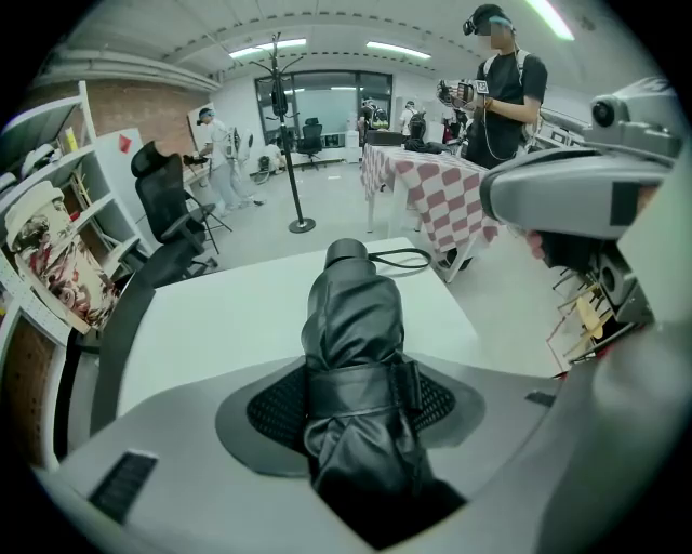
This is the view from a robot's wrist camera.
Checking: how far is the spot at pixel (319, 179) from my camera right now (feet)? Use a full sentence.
From the viewpoint of this photo, the spot at pixel (319, 179) is 9 ft away.
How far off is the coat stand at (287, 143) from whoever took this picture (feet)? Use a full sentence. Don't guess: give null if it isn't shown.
In this image, the depth of the coat stand at (287, 143) is roughly 4 ft.
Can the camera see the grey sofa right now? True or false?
False.
